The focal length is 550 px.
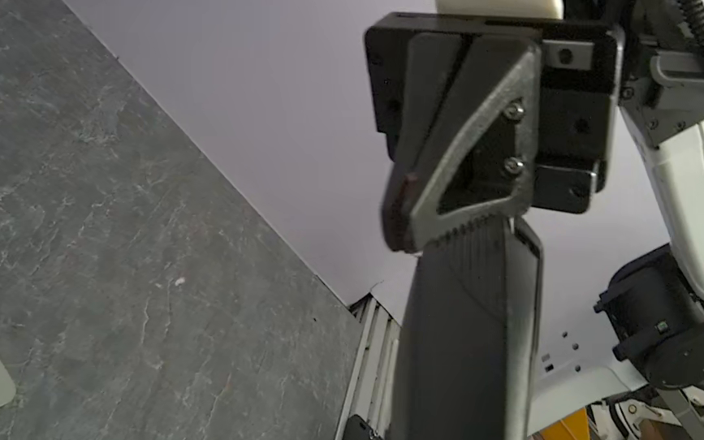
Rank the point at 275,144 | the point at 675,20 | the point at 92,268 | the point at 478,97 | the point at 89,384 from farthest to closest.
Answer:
the point at 275,144
the point at 92,268
the point at 89,384
the point at 675,20
the point at 478,97

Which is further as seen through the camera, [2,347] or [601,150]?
[2,347]

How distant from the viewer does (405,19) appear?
20.0 cm

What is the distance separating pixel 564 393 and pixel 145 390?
0.353 metres

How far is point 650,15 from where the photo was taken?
22.3 cm

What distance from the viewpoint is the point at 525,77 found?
0.164 m

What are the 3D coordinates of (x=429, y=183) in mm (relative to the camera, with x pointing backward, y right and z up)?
(-150, 23, 10)

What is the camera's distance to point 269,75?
0.726m

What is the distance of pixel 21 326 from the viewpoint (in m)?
0.457

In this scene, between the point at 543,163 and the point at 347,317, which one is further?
the point at 347,317

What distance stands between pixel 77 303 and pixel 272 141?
1.072 feet

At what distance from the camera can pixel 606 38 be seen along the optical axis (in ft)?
0.544

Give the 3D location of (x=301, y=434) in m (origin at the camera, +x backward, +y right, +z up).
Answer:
(-0.610, -0.047, -0.214)

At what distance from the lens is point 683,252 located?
339 mm

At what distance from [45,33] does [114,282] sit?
0.940ft

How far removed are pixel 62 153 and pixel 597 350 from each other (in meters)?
0.520

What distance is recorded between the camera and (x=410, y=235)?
150 millimetres

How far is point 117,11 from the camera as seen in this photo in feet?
2.373

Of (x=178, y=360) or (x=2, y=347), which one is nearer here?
(x=2, y=347)

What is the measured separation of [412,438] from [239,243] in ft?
2.098

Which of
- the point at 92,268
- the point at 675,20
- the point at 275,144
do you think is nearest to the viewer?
the point at 675,20

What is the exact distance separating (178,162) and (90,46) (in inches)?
6.16

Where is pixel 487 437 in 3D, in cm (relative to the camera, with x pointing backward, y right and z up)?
(-7.6, 2.0, -2.9)
